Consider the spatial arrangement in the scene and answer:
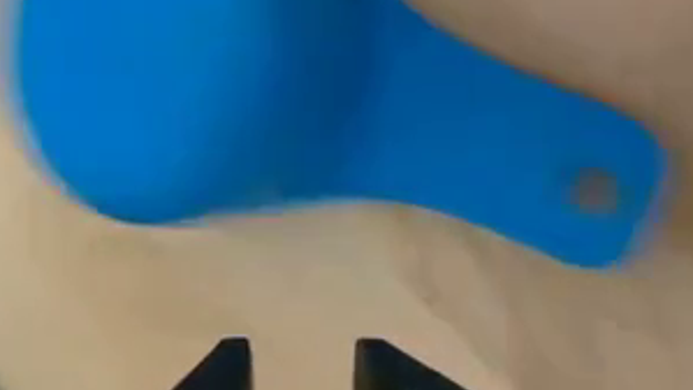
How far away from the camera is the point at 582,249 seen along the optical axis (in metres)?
0.153

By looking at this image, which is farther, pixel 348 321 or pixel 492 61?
pixel 348 321

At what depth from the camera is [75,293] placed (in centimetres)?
22.0

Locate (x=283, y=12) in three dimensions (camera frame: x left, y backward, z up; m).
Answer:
(0.011, -0.122, 0.029)

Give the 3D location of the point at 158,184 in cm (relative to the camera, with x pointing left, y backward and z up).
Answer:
(3.3, -12.8, 0.2)

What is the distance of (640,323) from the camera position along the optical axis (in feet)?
0.502

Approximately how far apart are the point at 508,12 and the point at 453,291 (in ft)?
0.193

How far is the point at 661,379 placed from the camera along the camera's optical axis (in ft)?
0.502

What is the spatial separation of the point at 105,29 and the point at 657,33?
0.098 metres

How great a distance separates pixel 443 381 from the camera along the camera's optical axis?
91 mm

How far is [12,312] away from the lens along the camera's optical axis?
234 millimetres

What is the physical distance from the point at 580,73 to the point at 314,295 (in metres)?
0.077

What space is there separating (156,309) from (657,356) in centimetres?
12.5

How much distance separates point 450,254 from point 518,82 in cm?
3.9

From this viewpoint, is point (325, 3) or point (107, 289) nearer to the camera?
point (325, 3)

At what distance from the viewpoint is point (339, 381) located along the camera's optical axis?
184 millimetres

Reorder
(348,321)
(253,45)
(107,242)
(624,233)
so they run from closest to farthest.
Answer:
1. (253,45)
2. (624,233)
3. (348,321)
4. (107,242)

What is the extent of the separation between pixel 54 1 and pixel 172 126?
33 millimetres

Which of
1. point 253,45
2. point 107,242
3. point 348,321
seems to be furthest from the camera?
point 107,242

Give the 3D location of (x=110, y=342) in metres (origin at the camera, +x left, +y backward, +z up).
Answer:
(0.071, -0.217, -0.044)

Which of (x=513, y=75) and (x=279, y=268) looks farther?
(x=279, y=268)

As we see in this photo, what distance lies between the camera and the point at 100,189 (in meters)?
0.132

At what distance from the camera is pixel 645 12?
14.5 cm
